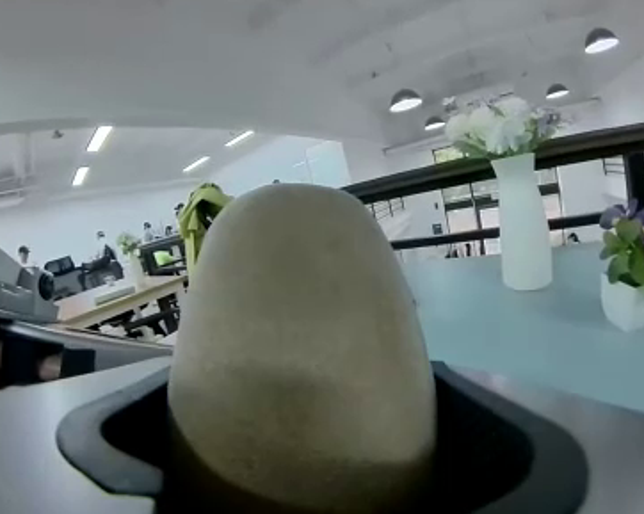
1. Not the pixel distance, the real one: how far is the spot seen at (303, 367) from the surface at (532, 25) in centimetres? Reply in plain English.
Straight-line distance, the spot seen at (303, 367) to the surface at (532, 25): 549 cm.
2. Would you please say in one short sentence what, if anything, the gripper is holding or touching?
A smooth, rounded beige shape fills the space right in front of the camera, but it isn't clear whether it is a held object or part of the gripper.
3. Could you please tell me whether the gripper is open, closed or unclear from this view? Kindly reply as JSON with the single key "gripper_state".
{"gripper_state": "unclear"}
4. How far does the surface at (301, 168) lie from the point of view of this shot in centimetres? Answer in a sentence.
Looking through the camera, the surface at (301, 168) is about 561 cm away.
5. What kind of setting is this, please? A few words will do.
A bright, open indoor office-like space.
